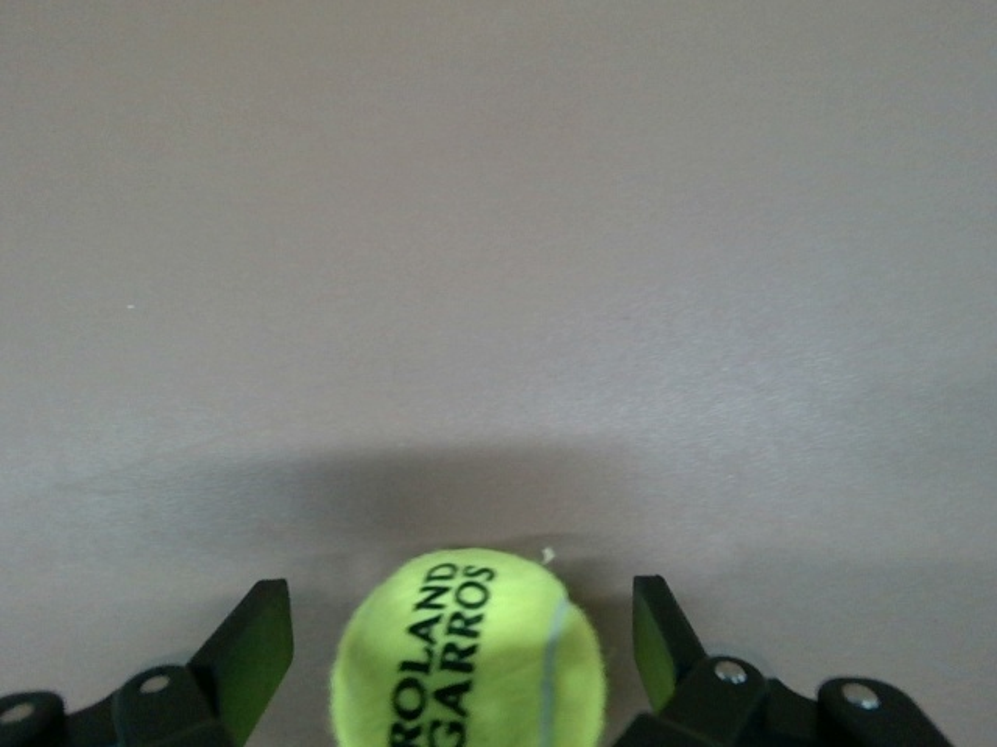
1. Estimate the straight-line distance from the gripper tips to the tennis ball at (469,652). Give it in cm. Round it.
3
